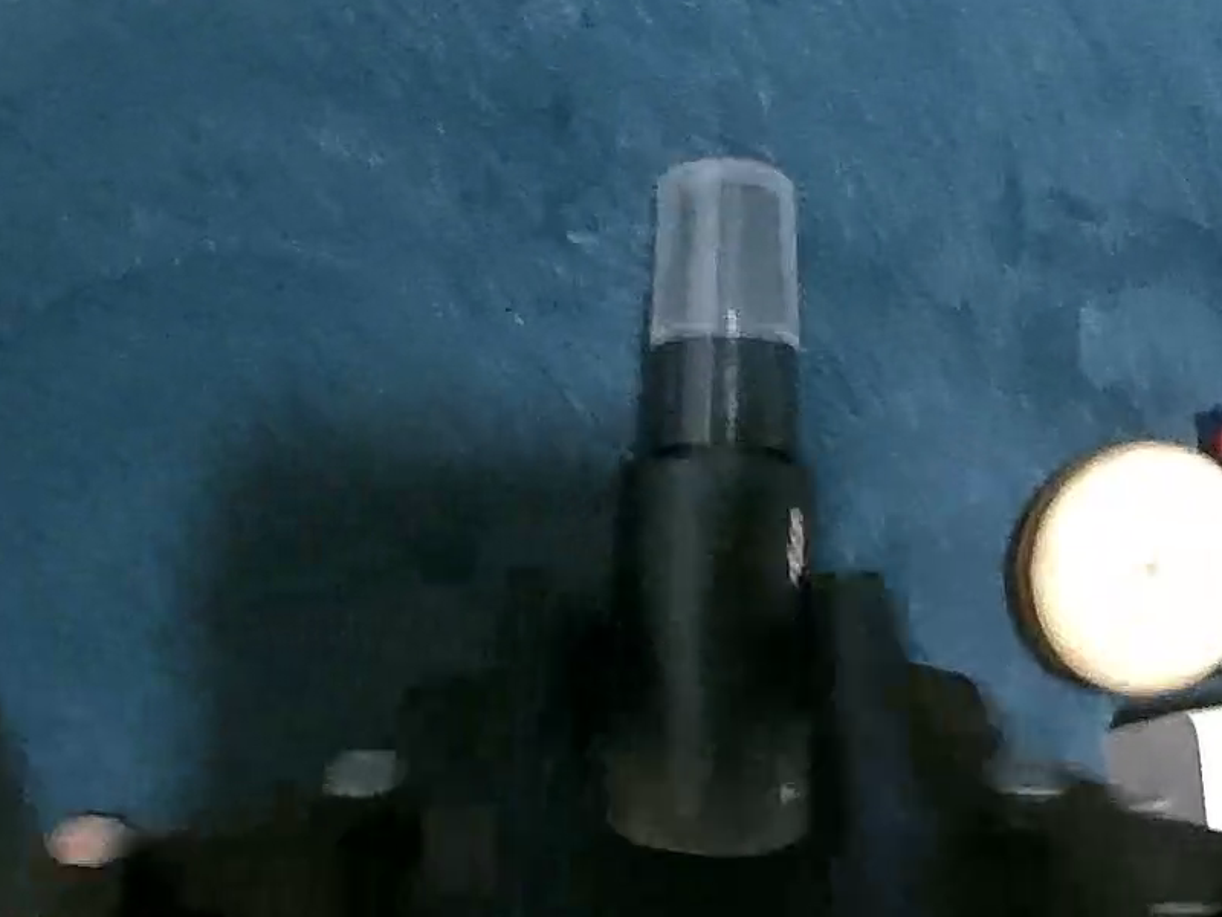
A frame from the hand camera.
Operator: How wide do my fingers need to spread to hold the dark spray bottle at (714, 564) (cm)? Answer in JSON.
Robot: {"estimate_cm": 2.4}
